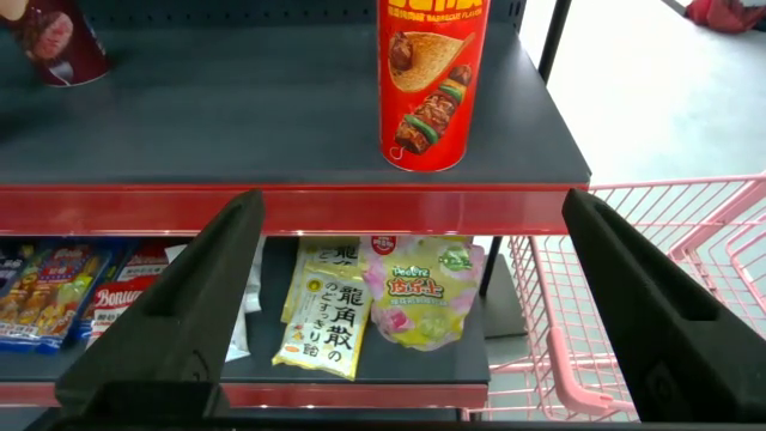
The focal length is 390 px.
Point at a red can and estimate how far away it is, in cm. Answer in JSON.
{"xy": [432, 30], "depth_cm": 21.3}
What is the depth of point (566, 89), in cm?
214.0
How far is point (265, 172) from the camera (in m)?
0.292
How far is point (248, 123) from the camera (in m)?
0.342
